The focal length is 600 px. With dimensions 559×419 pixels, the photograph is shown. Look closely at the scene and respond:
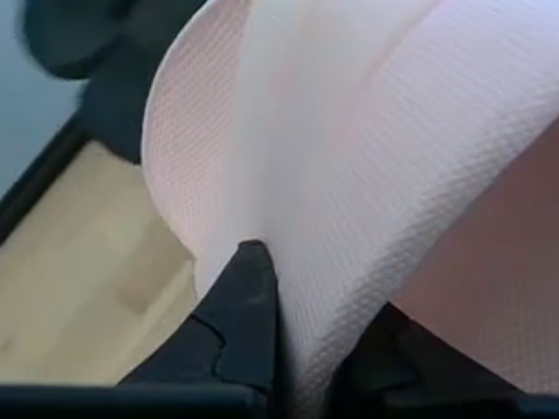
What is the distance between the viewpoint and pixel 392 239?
0.236ft

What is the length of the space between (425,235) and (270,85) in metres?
0.060

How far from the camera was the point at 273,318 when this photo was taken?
0.260 ft

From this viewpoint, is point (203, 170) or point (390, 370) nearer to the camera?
point (390, 370)

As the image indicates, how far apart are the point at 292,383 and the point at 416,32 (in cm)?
5.1

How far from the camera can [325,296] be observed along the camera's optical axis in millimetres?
79

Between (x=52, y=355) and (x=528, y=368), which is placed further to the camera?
(x=52, y=355)

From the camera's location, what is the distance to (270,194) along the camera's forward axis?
0.109m

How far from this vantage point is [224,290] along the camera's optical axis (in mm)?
85

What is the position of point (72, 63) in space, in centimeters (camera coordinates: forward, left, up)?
(33.2, 12.0, 8.5)

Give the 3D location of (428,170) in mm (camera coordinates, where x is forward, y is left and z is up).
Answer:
(72, -17, 5)

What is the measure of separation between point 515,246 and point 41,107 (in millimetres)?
1512

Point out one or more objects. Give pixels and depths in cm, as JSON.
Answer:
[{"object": "pink slide", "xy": [309, 266], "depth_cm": 8.6}]

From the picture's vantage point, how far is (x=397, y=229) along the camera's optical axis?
0.235 feet

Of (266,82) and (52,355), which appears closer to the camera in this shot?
(266,82)

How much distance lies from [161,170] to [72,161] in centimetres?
39.2

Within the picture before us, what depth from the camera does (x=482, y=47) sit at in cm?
7.7

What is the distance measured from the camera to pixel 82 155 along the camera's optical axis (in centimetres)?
51.0
